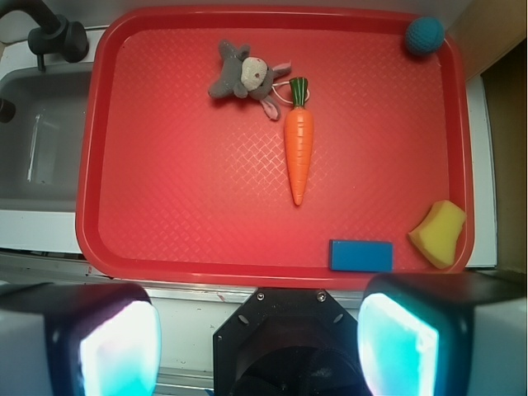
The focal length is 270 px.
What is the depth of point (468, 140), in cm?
27.2
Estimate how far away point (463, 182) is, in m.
0.268
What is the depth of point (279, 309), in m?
0.267
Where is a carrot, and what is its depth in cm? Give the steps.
Position in the image: (299, 119)
Edges: (299, 77), (299, 205)
Size in pixels = 205 - 77 = 128 px
Actual size ≈ 13.6 cm
Depth = focal length × actual size / size in pixels = 270 × 13.6 / 128 = 28.7 cm
